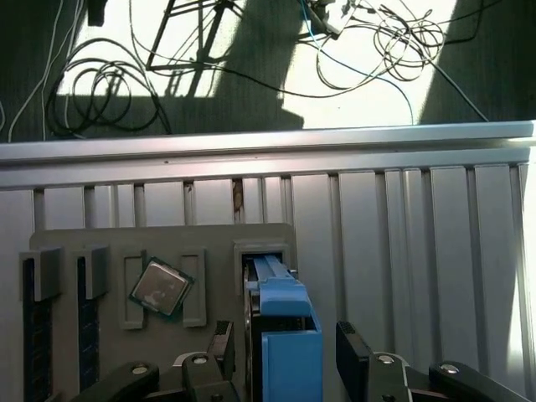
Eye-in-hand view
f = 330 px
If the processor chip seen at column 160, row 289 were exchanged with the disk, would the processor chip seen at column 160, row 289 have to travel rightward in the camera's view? yes
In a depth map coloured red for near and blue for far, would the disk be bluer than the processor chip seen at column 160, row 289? no
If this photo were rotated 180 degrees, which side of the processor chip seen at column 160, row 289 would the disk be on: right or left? left
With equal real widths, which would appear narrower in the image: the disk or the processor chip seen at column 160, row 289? the processor chip
